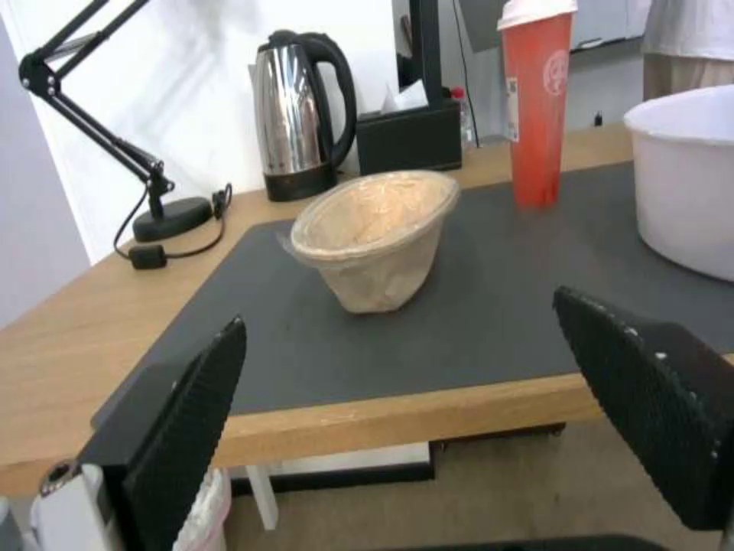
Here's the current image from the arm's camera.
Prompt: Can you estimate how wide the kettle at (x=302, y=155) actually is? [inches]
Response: roughly 7.7 in

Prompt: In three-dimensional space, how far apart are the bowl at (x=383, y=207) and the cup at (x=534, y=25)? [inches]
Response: That's roughly 8.9 in.

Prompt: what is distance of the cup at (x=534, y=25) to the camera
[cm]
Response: Approximately 41.5 cm.

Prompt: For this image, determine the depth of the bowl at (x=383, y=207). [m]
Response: Its depth is about 0.438 m.

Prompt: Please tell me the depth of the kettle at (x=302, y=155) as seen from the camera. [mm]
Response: It's 734 mm away.

